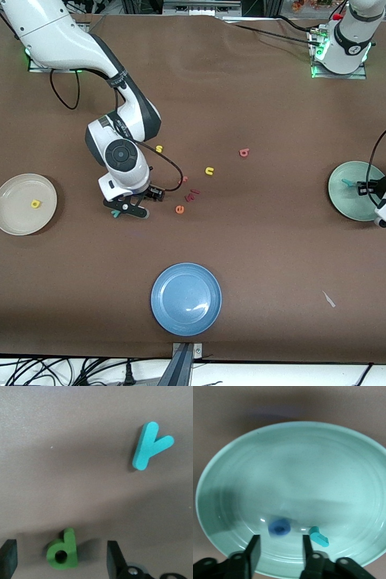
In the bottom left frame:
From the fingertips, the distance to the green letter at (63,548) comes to 0.6 cm.
